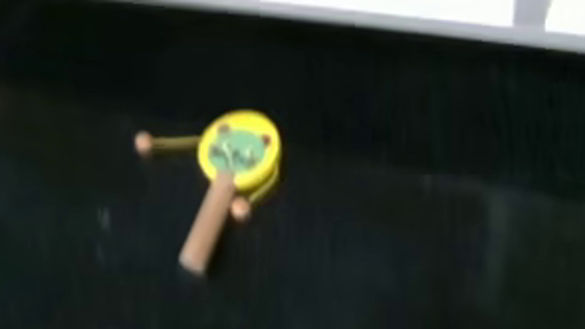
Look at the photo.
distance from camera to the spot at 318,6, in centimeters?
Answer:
32.6cm
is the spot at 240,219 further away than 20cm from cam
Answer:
yep
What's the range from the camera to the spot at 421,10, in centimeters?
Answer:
31.0cm
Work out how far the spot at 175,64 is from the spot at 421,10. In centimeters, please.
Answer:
19.1cm
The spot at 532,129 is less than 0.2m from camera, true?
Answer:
nope
